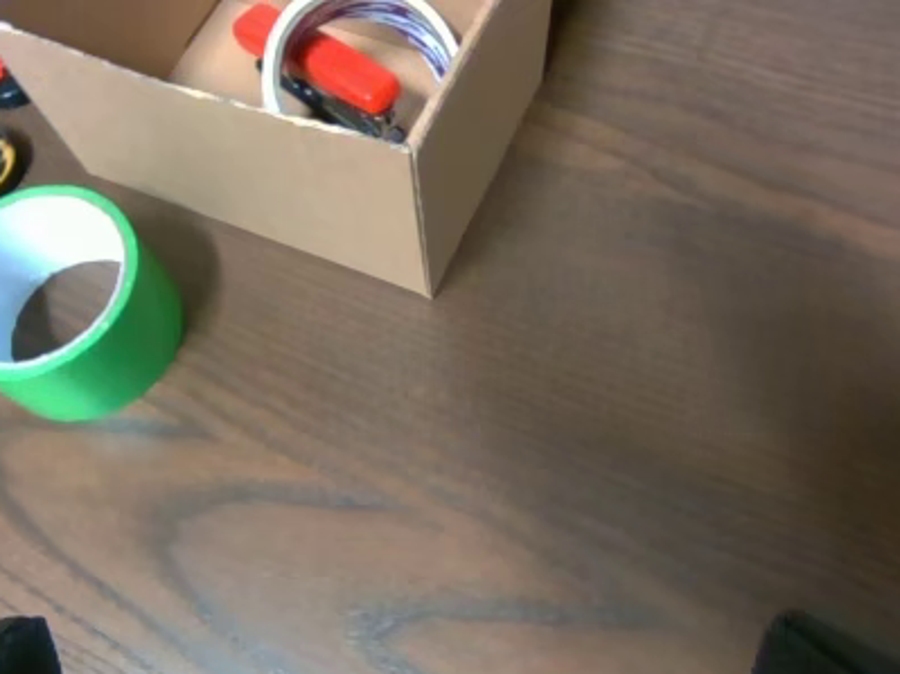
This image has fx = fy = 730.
> If this photo were flipped upside down, would the red box cutter appear below the green tape roll?
yes
> To crop the red box cutter out of this picture while leaving the green tape roll in, which edge, right or left, should the crop come from?
right
> If the camera pans steadily, which direction, left or right, makes the green tape roll drop out of view soonest?
right
> If you pan a magnifier upward starting at the photo's bottom edge, which of the red box cutter or the green tape roll does it pass over first?
the green tape roll
